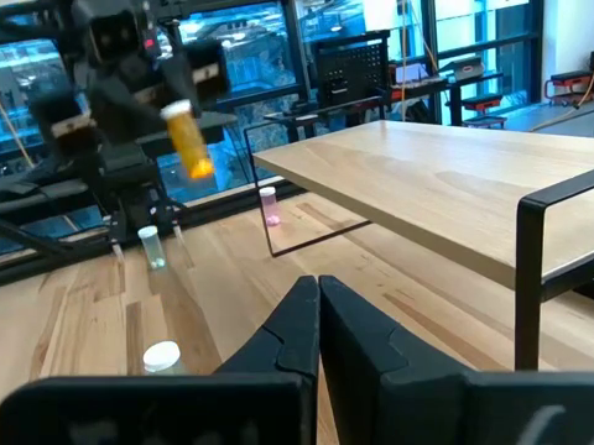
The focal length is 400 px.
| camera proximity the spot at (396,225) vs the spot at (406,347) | The spot at (406,347). |
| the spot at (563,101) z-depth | 413.9 centimeters. |
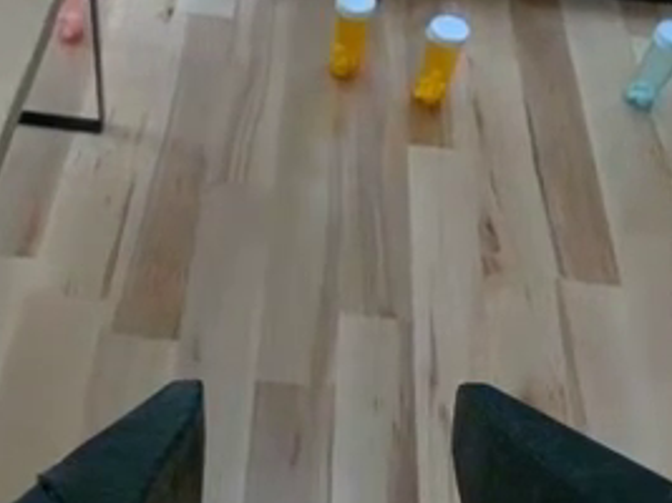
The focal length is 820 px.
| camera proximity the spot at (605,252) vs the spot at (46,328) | The spot at (46,328). |
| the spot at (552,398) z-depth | 46.6 centimeters. |
